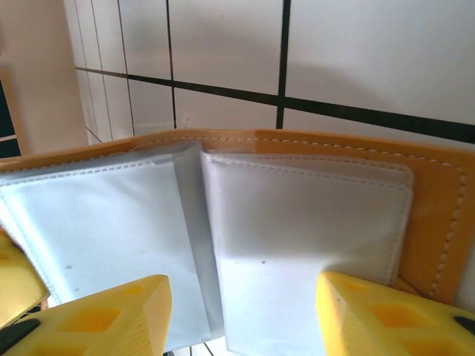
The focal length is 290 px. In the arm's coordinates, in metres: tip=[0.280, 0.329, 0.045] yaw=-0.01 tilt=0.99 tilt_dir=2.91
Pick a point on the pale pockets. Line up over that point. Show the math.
Pale pockets: at (297, 245)
Spot straight below the gripper: (258, 282)
Gap right in the image ~ 0.011 m
Gap up in the image ~ 0.017 m
Image right, in the arm's axes = (cos(yaw), sin(yaw)) = (cos(-0.01), sin(-0.01)) = (1.000, -0.010)
Image up, in the arm's axes = (-sin(yaw), cos(yaw)) = (0.010, 1.000)
Move = gap right * image right + gap up * image up = 0.011 * (1.000, -0.010) + 0.017 * (0.010, 1.000) = (0.011, 0.017) m
New position = tip + move = (0.280, 0.329) + (0.011, 0.017) = (0.291, 0.346) m
Distance to move = sqrt(0.011**2 + 0.017**2) = 0.02025 m
Lined up to begin with (within 0.02 m)? 0.02025 >= 0.02, so no
